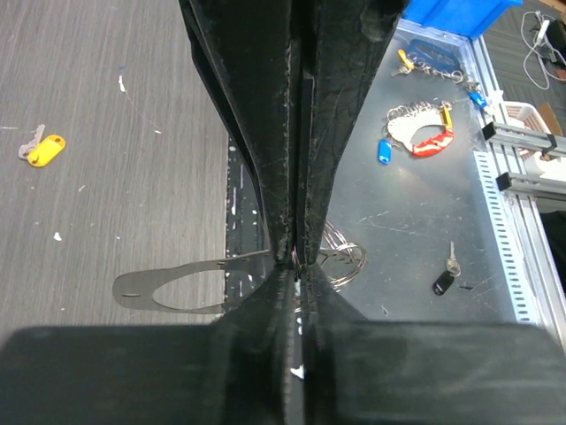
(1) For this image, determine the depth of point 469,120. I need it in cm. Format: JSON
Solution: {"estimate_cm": 74.5}
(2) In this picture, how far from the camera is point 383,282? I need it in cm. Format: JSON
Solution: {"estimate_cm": 54.3}
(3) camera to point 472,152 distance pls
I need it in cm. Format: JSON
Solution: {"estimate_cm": 71.3}
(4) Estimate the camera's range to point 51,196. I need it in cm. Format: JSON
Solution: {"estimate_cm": 45.9}
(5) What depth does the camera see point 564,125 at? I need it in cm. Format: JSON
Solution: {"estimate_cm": 235.2}
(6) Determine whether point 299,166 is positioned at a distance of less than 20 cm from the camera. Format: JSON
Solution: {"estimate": true}
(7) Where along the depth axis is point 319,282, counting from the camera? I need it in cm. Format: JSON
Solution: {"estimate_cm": 10.9}
